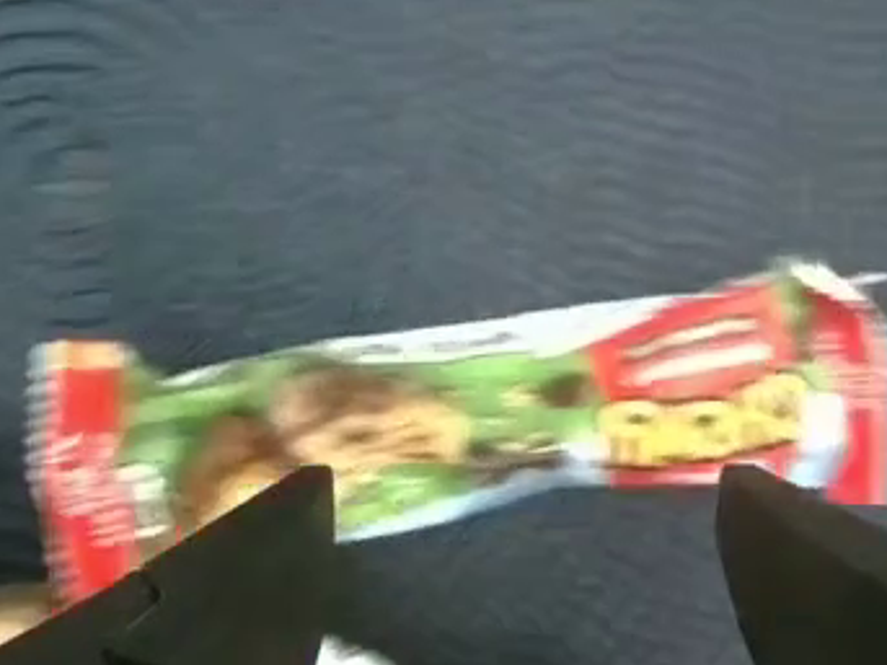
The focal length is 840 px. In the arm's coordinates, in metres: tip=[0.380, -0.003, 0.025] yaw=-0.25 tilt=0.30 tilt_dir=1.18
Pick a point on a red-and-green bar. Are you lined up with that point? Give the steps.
Red-and-green bar: pixel (471, 425)
Spot straight below the gripper: (511, 470)
Gap right in the image ~ -0.006 m
Gap up in the image ~ 0.007 m
Image right, in the arm's axes = (cos(yaw), sin(yaw)) = (cos(-0.25), sin(-0.25)) = (0.969, -0.247)
Image up, in the arm's axes = (-sin(yaw), cos(yaw)) = (0.247, 0.969)
Move = gap right * image right + gap up * image up = -0.006 * (0.969, -0.247) + 0.007 * (0.247, 0.969) = (-0.004, 0.008) m
Goal = tip + move = (0.380, -0.003) + (-0.004, 0.008) = (0.376, 0.005) m
Length of the move = sqrt((-0.004)**2 + 0.008**2) = 0.009 m
Lined up (within 0.02 m)? 0.009 < 0.02, so yes
